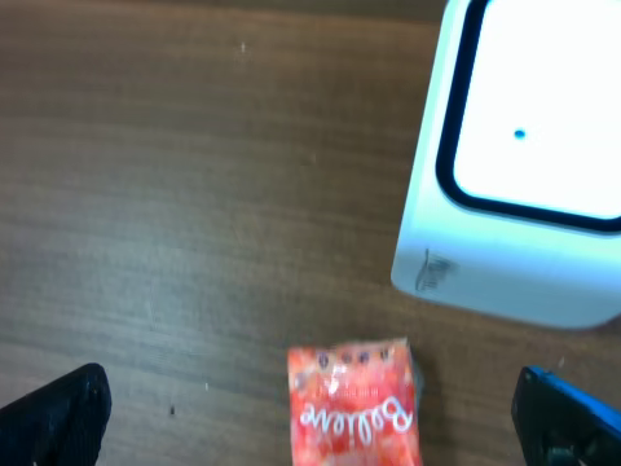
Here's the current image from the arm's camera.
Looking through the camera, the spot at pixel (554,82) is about 14.7 cm away.
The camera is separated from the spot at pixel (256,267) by 22.2 cm.
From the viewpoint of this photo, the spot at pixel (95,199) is 24.9 cm away.
